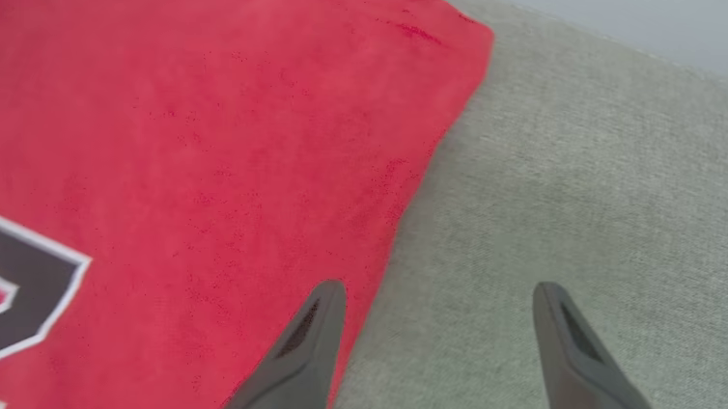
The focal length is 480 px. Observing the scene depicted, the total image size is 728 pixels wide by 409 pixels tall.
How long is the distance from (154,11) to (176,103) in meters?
0.048

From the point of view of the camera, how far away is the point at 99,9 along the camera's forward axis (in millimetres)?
223

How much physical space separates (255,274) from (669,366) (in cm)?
17.5

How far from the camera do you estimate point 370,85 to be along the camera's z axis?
0.218m

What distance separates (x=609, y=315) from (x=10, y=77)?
268 mm

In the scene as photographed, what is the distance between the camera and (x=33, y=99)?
21.1 centimetres

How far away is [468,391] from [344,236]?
7.8cm

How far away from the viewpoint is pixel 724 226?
0.663ft

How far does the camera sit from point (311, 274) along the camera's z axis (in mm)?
191

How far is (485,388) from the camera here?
0.182 meters

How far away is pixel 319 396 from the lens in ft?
0.284

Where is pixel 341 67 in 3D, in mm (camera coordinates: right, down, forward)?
(-10, -62, 220)

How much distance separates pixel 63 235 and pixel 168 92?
0.069m

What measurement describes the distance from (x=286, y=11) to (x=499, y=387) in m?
0.190

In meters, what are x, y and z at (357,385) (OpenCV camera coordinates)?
(-0.002, 0.069, 0.181)

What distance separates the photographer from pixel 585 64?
220 millimetres

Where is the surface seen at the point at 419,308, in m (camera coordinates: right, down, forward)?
(0.022, 0.042, 0.189)

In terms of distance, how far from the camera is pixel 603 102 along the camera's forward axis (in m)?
0.215
